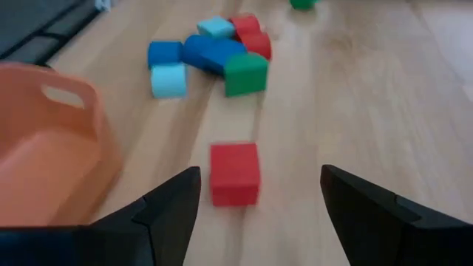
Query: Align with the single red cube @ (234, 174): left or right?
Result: For the single red cube @ (234, 174), it's left.
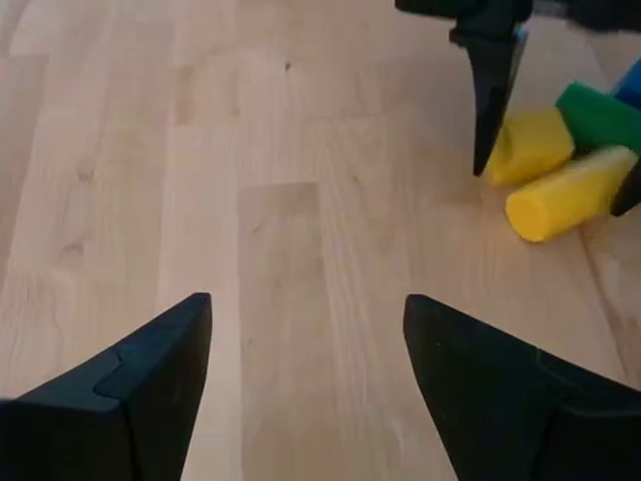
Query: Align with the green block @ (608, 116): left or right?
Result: For the green block @ (608, 116), it's right.
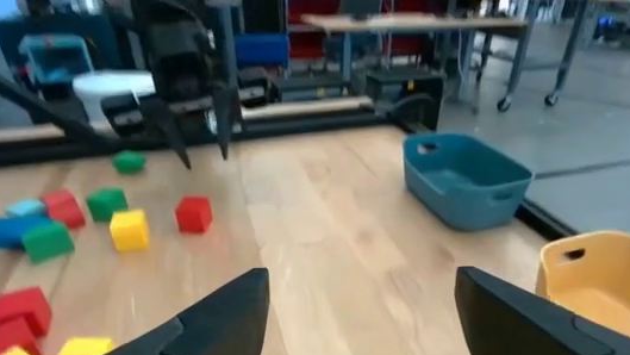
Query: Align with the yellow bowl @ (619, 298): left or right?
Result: For the yellow bowl @ (619, 298), it's right.
